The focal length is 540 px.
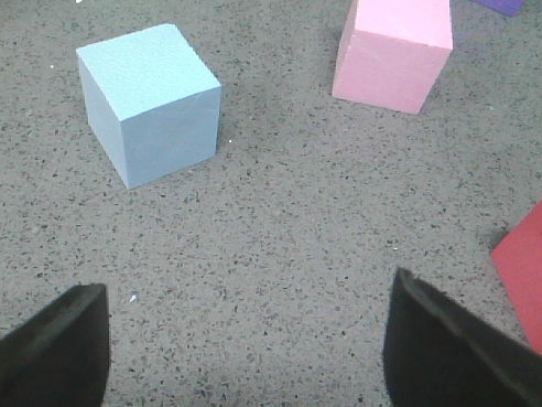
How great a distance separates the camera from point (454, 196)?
1.144 feet

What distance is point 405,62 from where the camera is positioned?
0.350 metres

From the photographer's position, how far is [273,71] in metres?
0.393

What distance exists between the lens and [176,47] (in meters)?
0.303

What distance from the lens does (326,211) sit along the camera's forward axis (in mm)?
329

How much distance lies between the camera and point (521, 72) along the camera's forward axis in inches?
16.90

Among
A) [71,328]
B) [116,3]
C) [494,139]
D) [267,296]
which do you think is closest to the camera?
[71,328]

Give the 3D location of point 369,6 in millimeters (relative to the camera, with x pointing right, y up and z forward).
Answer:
(64, 128, 352)

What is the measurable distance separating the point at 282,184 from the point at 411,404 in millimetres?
237

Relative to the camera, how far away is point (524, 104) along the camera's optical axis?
409 millimetres

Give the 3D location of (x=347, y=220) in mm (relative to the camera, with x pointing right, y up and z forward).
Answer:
(46, -10, 327)

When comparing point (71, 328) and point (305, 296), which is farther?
point (305, 296)

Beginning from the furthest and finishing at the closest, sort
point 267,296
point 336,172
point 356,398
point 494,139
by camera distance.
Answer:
point 494,139 > point 336,172 > point 267,296 > point 356,398

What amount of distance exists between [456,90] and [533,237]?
0.155m

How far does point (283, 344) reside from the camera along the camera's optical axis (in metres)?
0.278

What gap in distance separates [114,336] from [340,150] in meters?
0.184

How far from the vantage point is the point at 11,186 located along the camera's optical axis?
0.307m

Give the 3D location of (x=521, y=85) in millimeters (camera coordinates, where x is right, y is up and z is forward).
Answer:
(190, 90, 421)

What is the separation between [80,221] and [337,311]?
0.150 meters

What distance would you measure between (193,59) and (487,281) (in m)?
0.209

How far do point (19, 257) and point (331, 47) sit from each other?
0.878ft

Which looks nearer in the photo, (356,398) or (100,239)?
(356,398)

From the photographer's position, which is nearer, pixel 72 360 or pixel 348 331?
pixel 72 360
